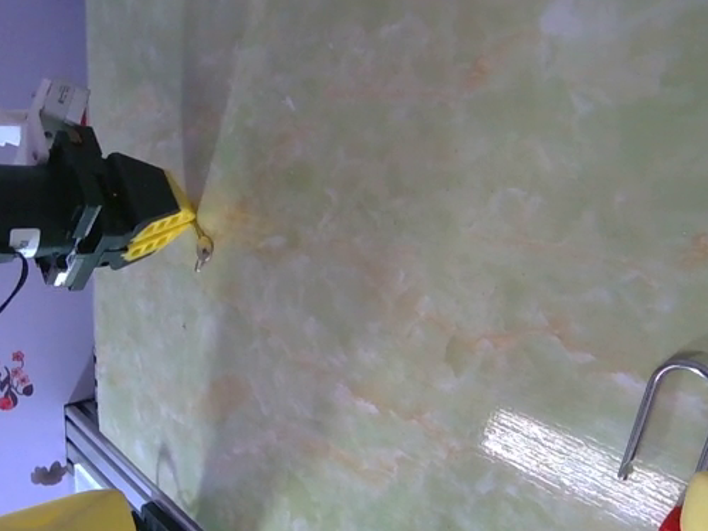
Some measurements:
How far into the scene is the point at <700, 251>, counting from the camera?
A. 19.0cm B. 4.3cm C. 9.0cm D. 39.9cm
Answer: A
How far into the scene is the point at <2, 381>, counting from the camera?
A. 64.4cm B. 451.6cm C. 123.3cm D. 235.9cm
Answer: A
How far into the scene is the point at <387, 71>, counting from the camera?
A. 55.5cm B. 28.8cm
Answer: B
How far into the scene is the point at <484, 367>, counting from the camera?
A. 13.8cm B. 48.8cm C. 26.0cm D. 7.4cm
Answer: C
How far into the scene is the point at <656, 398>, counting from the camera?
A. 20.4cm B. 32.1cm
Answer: A
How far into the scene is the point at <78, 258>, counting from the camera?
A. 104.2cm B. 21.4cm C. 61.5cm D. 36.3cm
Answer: D
